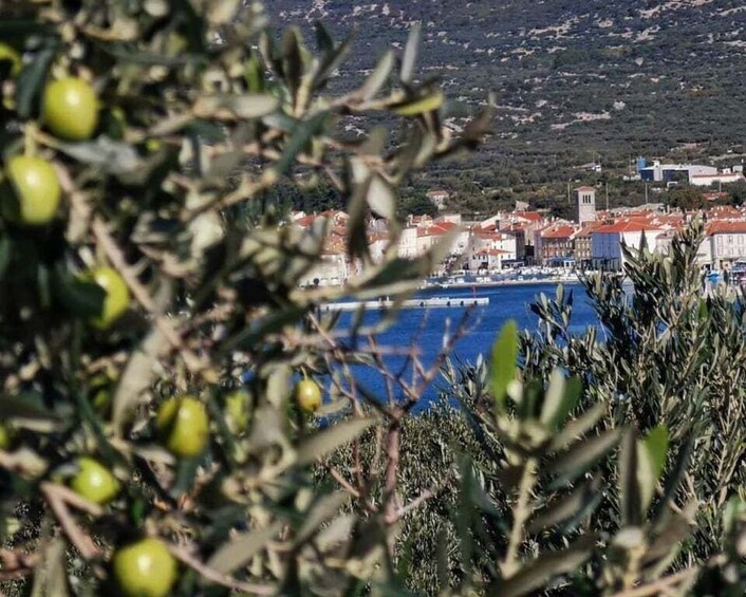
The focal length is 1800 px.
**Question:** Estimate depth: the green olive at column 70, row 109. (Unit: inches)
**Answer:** About 22.1 inches

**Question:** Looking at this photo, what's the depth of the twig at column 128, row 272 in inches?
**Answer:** About 22.5 inches

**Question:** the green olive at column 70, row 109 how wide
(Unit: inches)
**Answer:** About 0.7 inches

